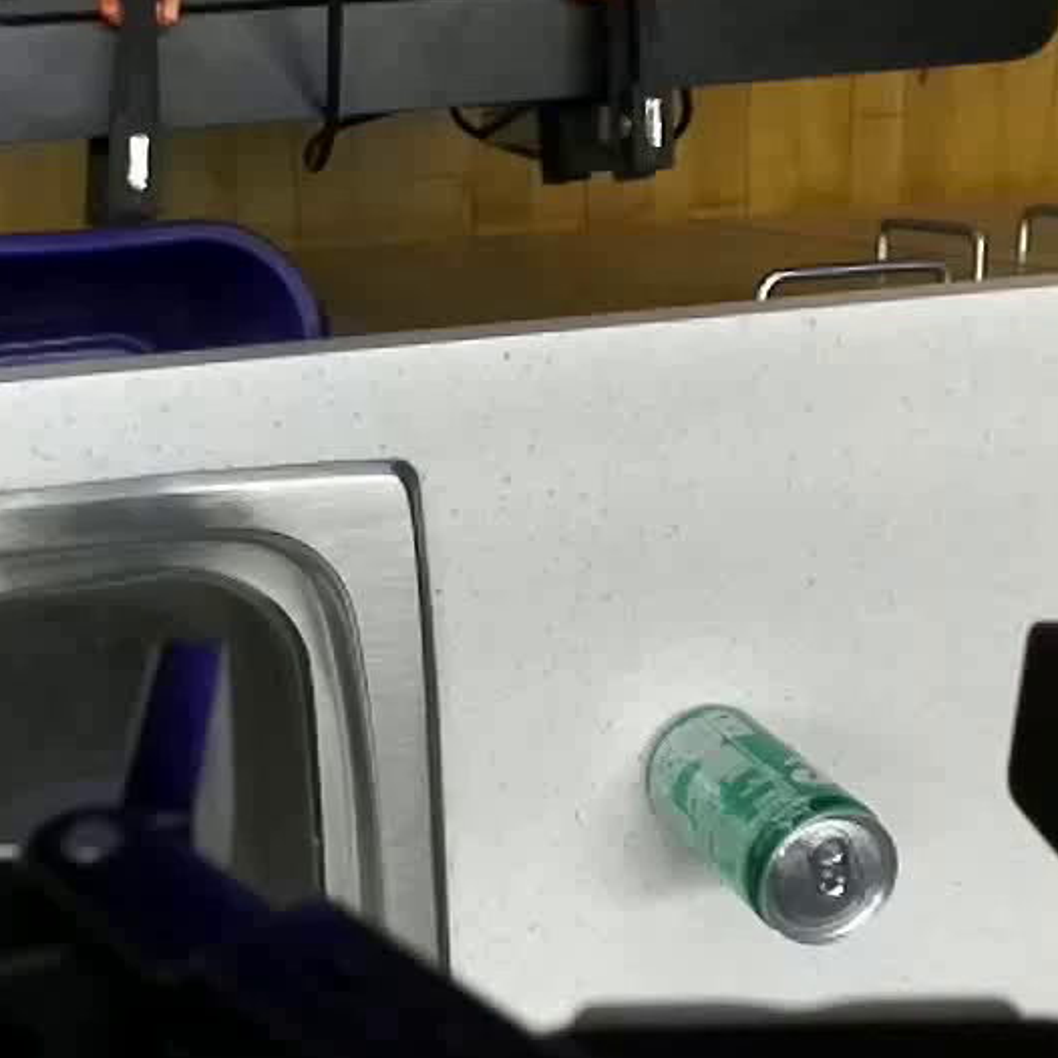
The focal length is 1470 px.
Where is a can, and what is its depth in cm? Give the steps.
Pixel: (749, 805)
Edges: (671, 723), (870, 916)
Size in the image = √((870 - 671)² + (916 - 723)²) = 277 px
Real size ≈ 11.0 cm
Distance = focal length · real size / size in the image = 1470 · 11.0 / 277 = 58.4 cm
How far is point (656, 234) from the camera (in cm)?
135.9
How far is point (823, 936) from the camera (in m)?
0.539
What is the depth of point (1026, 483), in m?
0.631
